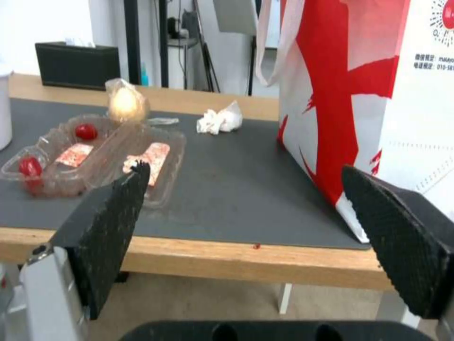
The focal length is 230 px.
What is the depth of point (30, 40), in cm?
80.4
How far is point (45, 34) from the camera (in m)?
0.800
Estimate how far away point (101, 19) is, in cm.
86.8
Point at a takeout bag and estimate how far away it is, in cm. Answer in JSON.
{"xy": [369, 95], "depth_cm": 24.3}
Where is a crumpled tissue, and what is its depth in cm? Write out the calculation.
Pixel: (219, 120)
Edges: (196, 127), (241, 113)
Span in pixels = sqrt((241 - 196)^2 + (127 - 113)^2) = 47 px
True span ≈ 11.5 cm
Depth = focal length * true span / span in pixels = 230 * 11.5 / 47 = 56.3 cm
